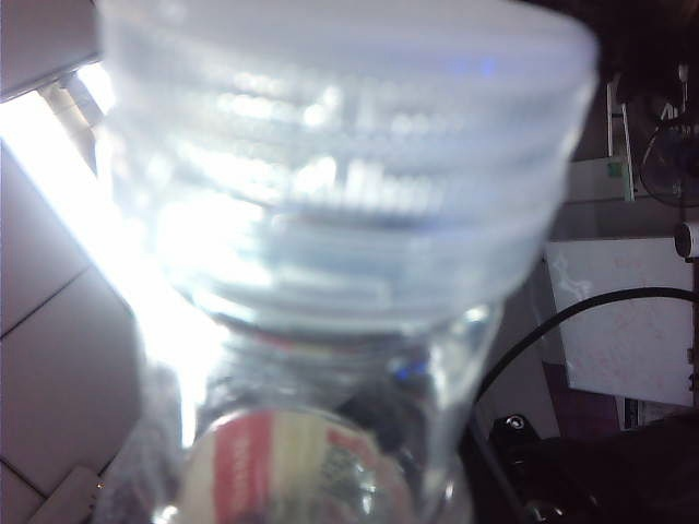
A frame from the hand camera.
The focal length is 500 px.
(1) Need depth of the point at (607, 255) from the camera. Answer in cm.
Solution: 240.8 centimeters
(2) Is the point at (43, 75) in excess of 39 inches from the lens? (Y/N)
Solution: Y
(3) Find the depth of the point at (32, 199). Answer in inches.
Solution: 60.3 inches
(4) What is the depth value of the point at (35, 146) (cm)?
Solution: 161.5 centimeters
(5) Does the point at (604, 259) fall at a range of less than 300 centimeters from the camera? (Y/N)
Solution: Y
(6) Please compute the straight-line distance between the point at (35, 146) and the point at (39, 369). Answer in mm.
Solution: 712 millimeters
